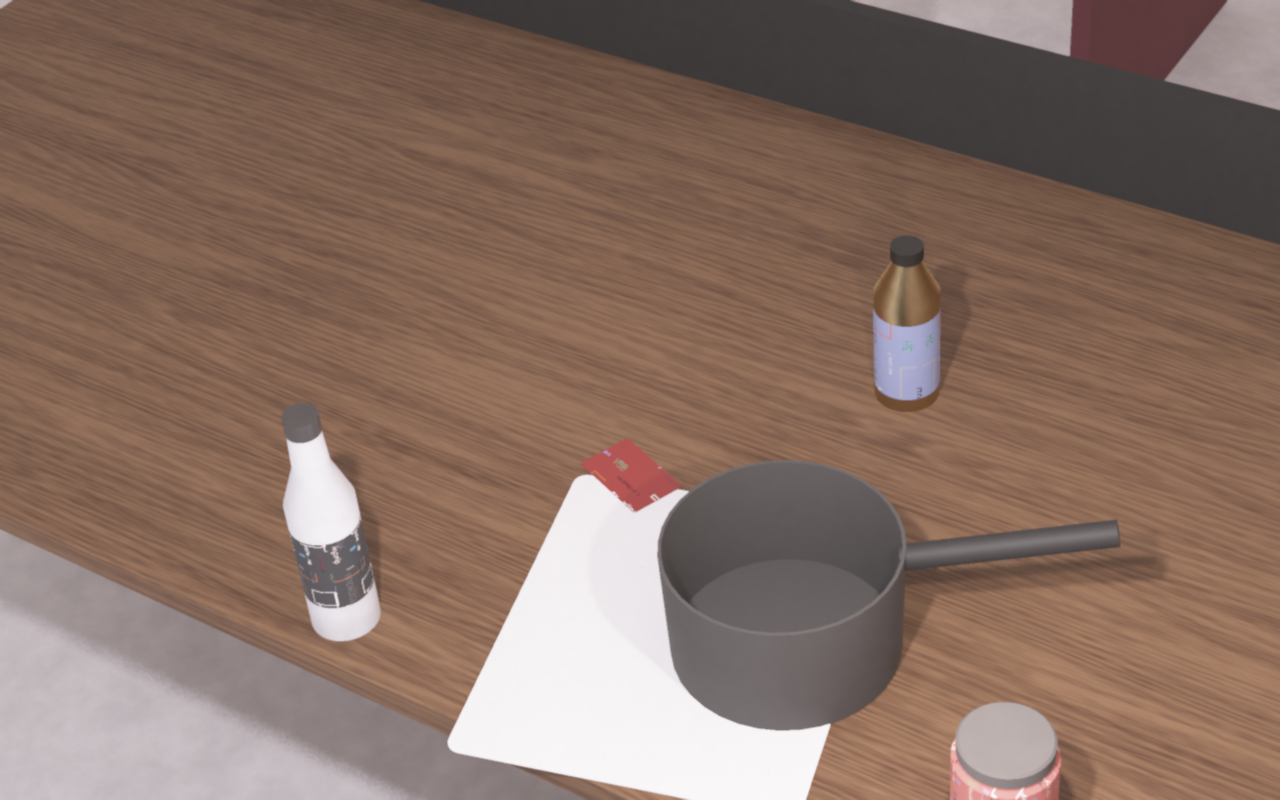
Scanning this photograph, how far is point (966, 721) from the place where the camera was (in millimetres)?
1687

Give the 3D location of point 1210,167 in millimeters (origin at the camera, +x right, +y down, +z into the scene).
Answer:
(562, -229, 2258)

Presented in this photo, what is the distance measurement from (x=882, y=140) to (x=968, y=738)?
3.087 feet

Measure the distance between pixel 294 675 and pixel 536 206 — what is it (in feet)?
2.69

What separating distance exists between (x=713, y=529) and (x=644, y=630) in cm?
10.3

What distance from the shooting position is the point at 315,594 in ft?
6.31

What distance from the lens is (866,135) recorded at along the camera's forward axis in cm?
246.4

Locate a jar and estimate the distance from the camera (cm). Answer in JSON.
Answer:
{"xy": [1005, 755], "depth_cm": 166.0}

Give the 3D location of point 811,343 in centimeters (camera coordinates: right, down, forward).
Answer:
(16.5, -5.4, 220.7)

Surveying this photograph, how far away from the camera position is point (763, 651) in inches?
70.04

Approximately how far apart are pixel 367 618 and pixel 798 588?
0.37 meters

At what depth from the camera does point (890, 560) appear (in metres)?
1.90

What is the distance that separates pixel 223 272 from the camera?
236.7cm

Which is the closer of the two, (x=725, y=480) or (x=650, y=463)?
(x=725, y=480)

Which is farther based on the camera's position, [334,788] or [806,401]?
[334,788]

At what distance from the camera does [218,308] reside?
2.32m

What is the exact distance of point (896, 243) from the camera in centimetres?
203.6
